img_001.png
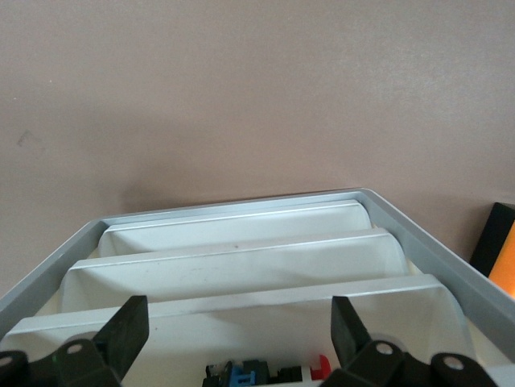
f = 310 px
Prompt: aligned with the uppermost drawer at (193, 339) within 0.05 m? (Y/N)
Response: Y

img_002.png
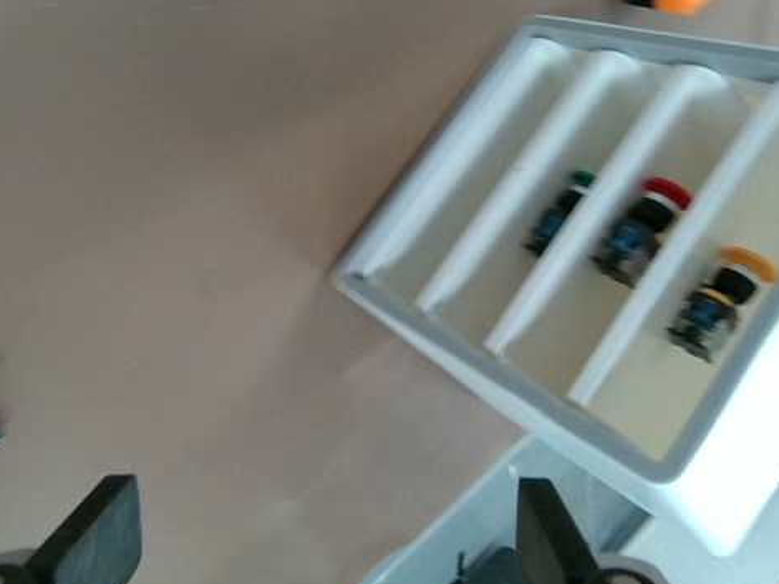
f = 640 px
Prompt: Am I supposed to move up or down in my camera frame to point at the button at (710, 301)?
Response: up

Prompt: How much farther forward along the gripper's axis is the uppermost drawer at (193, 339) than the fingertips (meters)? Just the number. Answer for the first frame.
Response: 0.020

